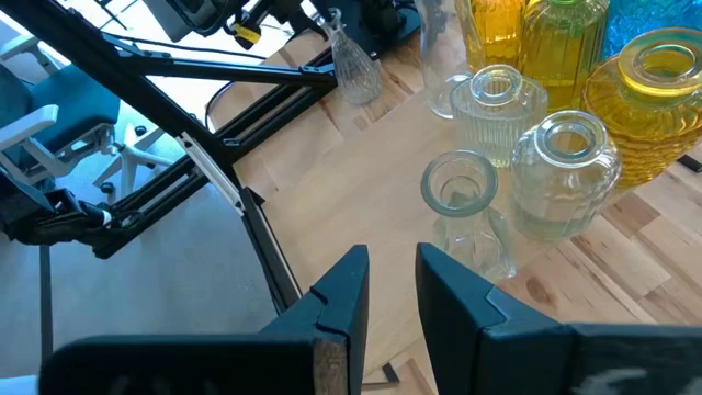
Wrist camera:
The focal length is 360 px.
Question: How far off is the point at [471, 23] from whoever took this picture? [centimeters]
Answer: 30.1 centimeters

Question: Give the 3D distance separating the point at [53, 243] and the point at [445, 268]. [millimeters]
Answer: 697 millimeters

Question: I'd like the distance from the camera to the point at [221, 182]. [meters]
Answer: 0.553 meters

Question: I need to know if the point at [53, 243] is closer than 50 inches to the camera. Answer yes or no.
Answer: yes

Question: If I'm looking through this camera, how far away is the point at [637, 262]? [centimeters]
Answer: 36.3 centimeters

